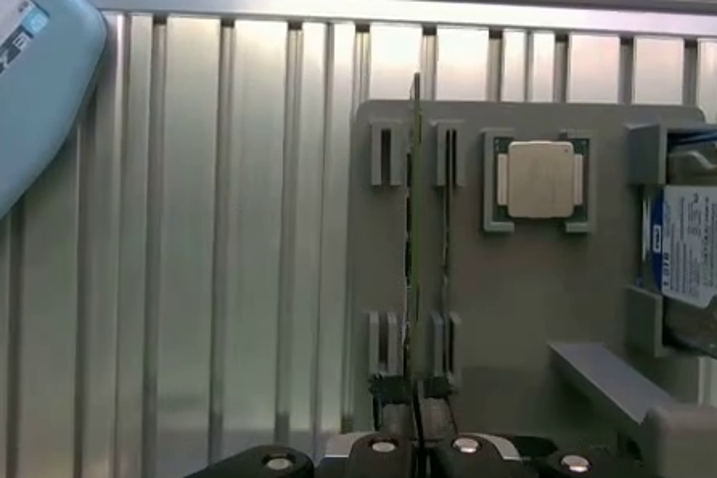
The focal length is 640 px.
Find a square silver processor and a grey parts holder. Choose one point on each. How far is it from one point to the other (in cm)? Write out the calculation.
Square silver processor: pixel (537, 177), depth ≈ 35.8 cm
Grey parts holder: pixel (534, 285), depth ≈ 37.3 cm
Gap in the image plane ≈ 6.3 cm
Depth gap = 37.3 - 35.8 = 1.5 cm
Distance = √(gap in the image plane² + depth gap²) = √(6.3² + 1.5²) = 6.5 cm
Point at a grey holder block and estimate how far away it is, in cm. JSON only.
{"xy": [684, 440], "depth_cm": 23.8}
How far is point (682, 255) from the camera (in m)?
0.322
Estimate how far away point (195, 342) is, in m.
0.375
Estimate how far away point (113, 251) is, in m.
0.372
